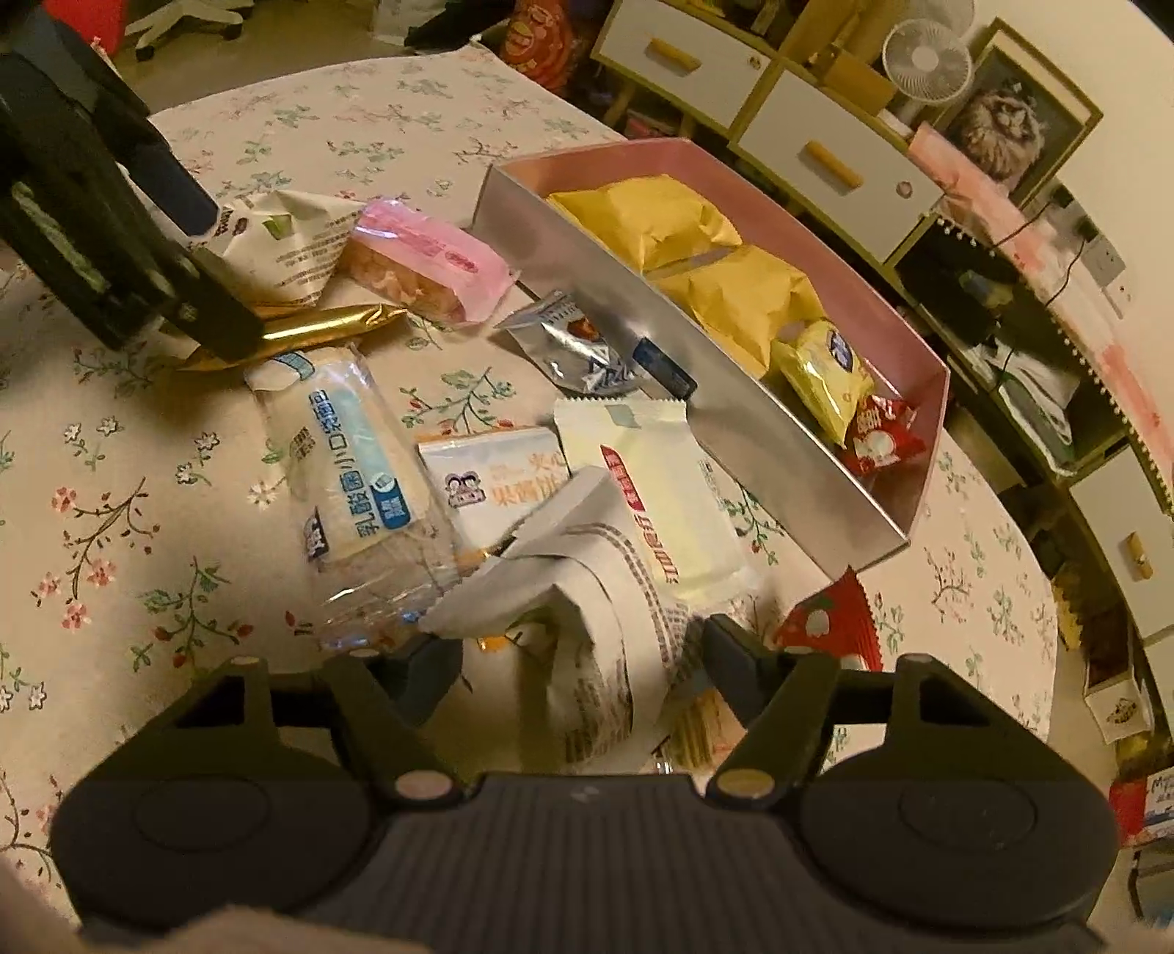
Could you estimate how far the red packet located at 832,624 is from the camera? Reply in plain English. It's about 16.7 centimetres away.
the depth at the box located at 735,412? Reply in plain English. I'd estimate 22.2 centimetres.
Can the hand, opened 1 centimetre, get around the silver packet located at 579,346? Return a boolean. False
